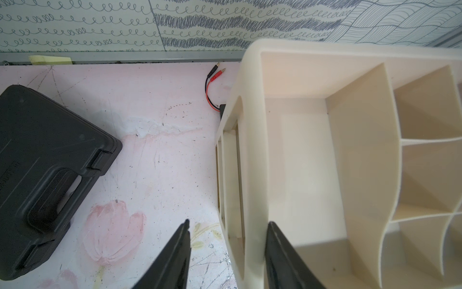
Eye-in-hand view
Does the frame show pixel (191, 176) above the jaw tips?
yes
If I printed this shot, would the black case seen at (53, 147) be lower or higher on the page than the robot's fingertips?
higher
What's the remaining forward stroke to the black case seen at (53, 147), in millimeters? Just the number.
168
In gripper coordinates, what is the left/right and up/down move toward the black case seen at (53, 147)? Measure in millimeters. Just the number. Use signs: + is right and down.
(-282, 38)
